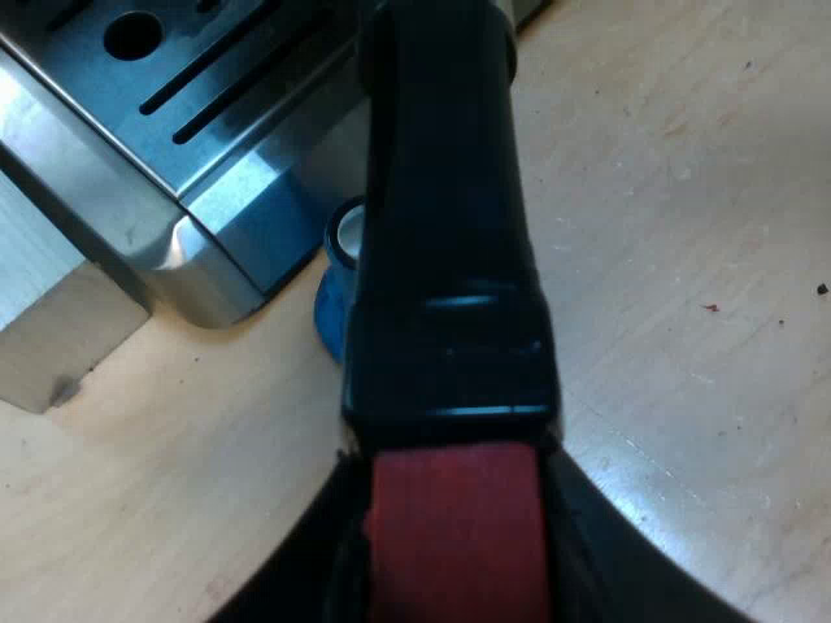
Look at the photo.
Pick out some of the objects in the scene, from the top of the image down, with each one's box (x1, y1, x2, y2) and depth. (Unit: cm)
silver espresso machine: [0, 0, 367, 327]; 23.7 cm
metal block: [0, 174, 148, 413]; 24.2 cm
blue object: [314, 197, 364, 363]; 26.2 cm

